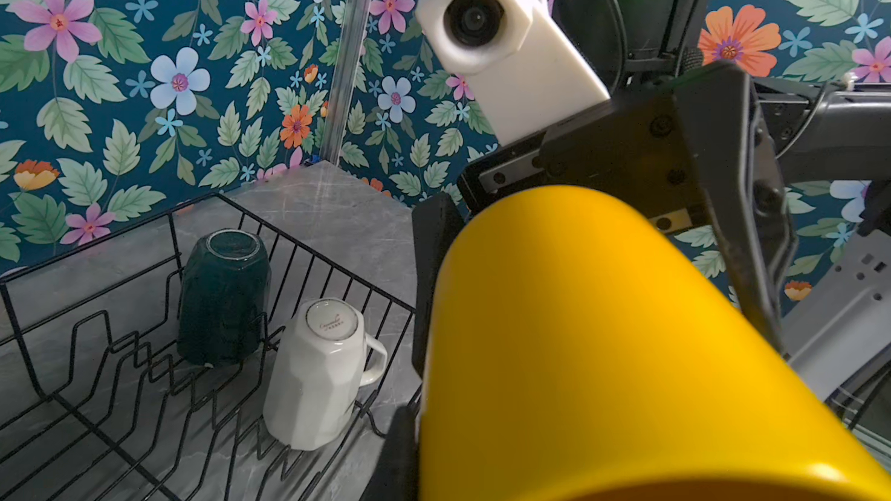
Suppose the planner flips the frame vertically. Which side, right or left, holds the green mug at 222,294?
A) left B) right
A) left

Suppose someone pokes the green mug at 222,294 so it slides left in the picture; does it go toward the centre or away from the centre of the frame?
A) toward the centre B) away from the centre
B) away from the centre

